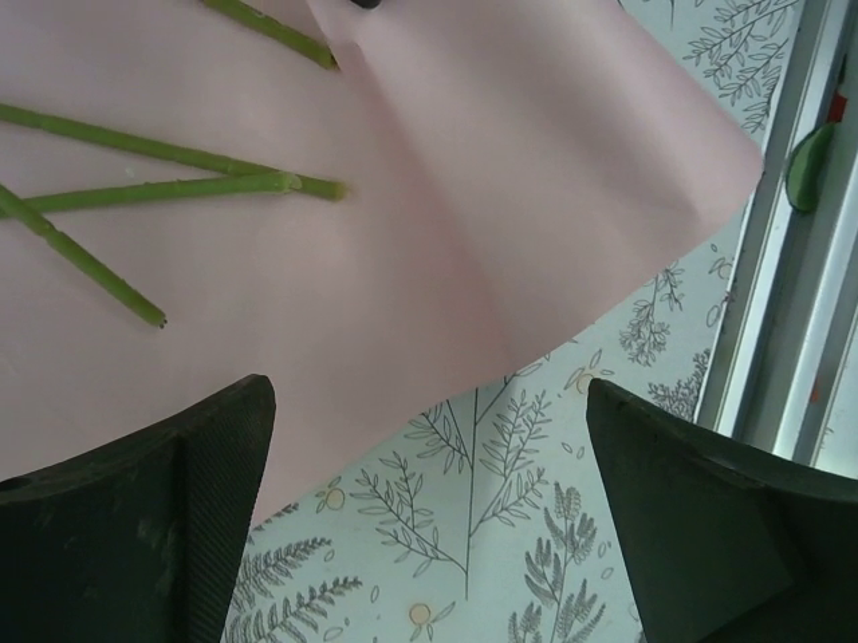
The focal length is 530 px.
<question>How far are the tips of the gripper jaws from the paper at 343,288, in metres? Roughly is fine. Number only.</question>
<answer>0.05</answer>
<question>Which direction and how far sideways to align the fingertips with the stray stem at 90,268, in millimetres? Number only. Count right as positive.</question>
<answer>-111</answer>
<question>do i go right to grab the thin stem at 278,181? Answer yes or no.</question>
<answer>No</answer>
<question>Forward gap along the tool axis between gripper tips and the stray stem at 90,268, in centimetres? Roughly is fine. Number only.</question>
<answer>4</answer>
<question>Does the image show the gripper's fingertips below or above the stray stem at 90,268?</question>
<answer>Below</answer>
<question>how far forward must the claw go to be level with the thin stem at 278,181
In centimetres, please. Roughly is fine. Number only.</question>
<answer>6</answer>
